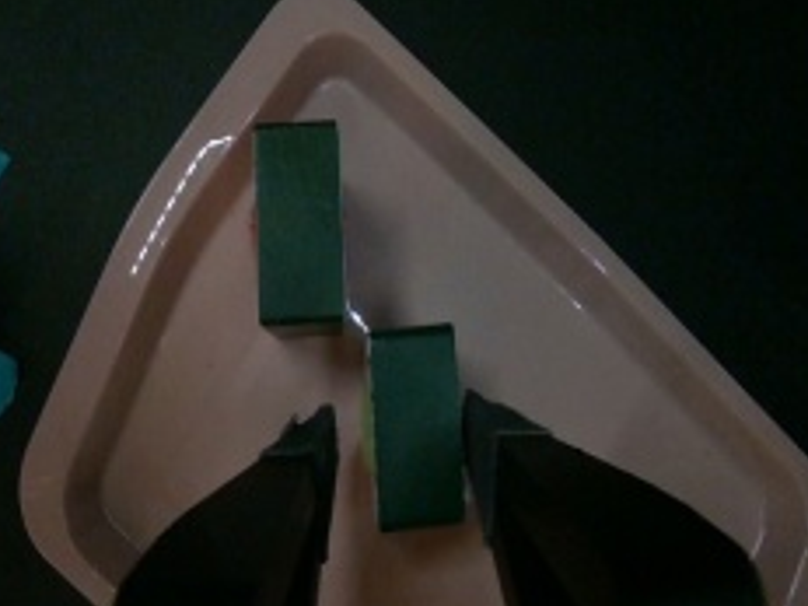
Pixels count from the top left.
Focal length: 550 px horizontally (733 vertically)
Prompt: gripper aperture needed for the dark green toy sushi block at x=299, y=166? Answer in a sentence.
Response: Side to side, the width of the dark green toy sushi block at x=299, y=166 is about 1.9 cm.

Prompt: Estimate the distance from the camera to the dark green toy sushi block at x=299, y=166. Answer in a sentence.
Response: The picture puts the dark green toy sushi block at x=299, y=166 at a depth of 13.3 cm.

